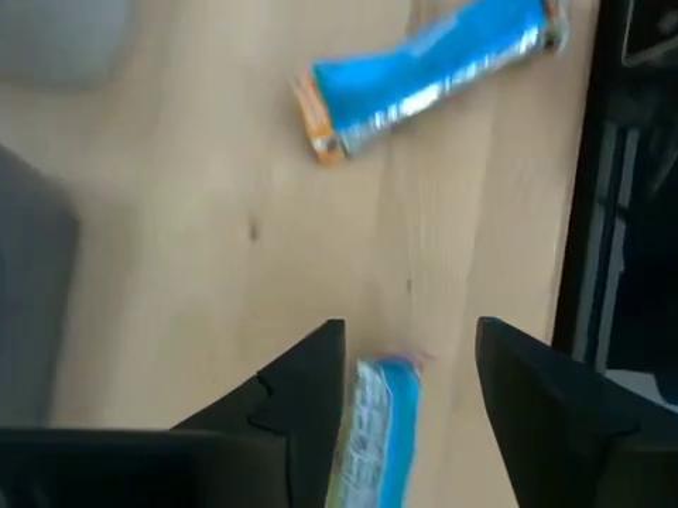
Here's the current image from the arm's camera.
Find which of the blue bar at pixel (376,424) and pixel (394,330) lies farther from the camera.
1) the blue bar at pixel (376,424) 2) pixel (394,330)
Answer: 2
Find which of pixel (567,240) and pixel (290,278) lies farther from the camera.
1) pixel (567,240) 2) pixel (290,278)
Answer: 1
Find which of pixel (45,41) and pixel (534,415) lies farther from the camera.
1) pixel (534,415) 2) pixel (45,41)
Answer: 2
How far does the camera sit from pixel (427,292)?
1) 42.9 cm 2) 89.9 cm 3) 20.5 cm 4) 9.8 cm
Answer: 3
Straight-line distance, pixel (534,415) to pixel (427,292)?
1) 13.4 cm 2) 7.4 cm
Answer: 1
What is the distance between the camera and pixel (38,167)?
1) 3.9 cm 2) 17.4 cm 3) 1.8 cm 4) 8.2 cm
Answer: 2
